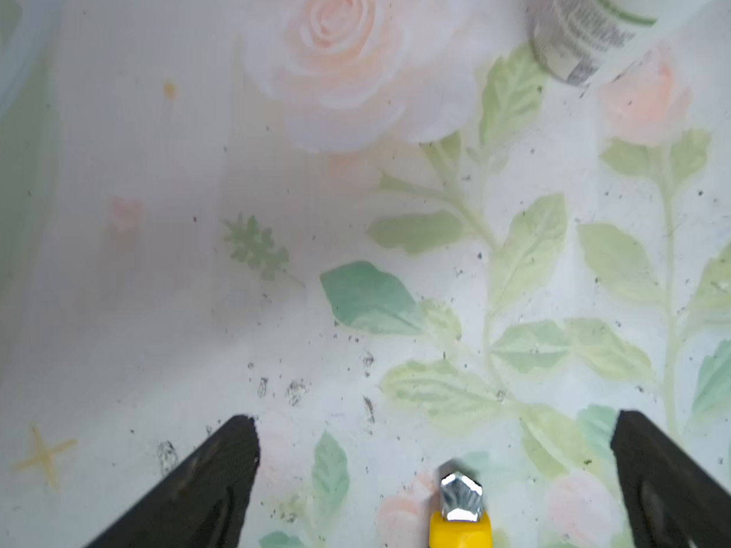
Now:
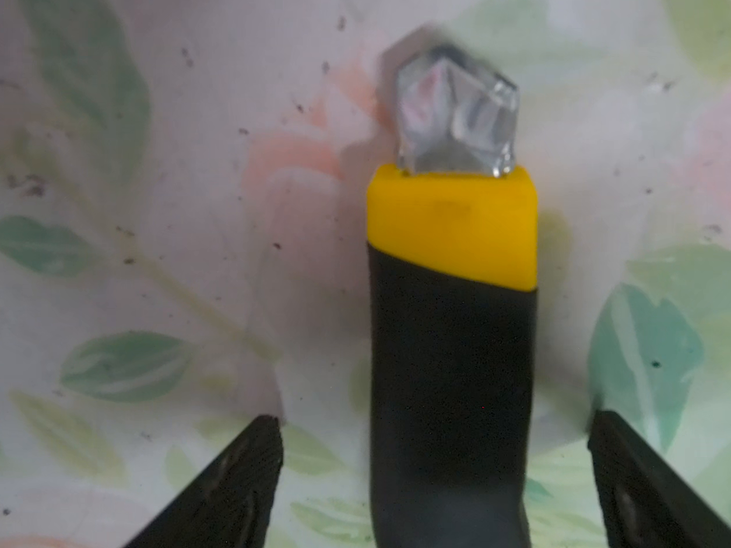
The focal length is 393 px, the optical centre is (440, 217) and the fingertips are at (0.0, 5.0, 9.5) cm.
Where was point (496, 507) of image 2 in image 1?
out of view
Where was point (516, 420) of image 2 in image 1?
out of view
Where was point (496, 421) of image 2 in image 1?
out of view
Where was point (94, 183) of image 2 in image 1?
[316, 517]
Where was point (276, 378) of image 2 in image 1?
out of view
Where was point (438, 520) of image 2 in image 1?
out of view
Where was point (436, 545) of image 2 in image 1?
out of view
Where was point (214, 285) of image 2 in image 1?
out of view
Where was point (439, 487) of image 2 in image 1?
out of view
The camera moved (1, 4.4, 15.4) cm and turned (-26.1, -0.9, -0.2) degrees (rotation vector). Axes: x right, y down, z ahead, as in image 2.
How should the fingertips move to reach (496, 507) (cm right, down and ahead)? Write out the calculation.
In image 1: out of view, so can't triangulate
Depth ~ 8.4 cm
Right of the camera ~ 1.2 cm
Down from the camera ~ 5.8 cm
From the fingertips = (right, down, depth) - fingertips = (1.2, 5.8, 8.4) - (0.0, 5.0, 9.5) = (1.2, 0.8, -1.1) cm
Between the fingers? yes
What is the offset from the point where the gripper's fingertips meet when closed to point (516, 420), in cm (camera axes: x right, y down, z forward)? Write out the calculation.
In image 1: out of view, so can't triangulate
Depth ~ 7.7 cm
Right of the camera ~ 1.5 cm
Down from the camera ~ 3.7 cm
From the fingertips = (right, down, depth) - fingertips = (1.5, 3.7, 7.7) - (0.0, 5.0, 9.5) = (1.5, -1.3, -1.8) cm
Between the fingers? no
